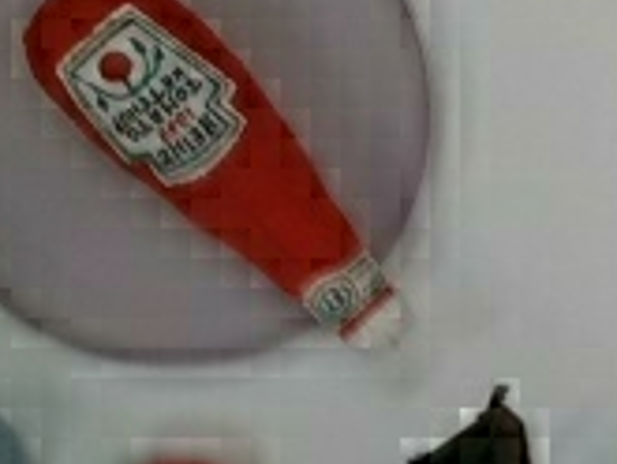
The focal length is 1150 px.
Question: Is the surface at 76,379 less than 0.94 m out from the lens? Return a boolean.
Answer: true

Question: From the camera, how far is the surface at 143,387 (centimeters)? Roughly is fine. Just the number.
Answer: 57

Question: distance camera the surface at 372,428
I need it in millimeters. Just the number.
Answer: 562

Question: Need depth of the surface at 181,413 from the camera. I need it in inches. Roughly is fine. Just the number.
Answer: 22

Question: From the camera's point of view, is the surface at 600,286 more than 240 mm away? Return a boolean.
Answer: true

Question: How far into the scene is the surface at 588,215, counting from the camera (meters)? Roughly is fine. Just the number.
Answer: 0.54

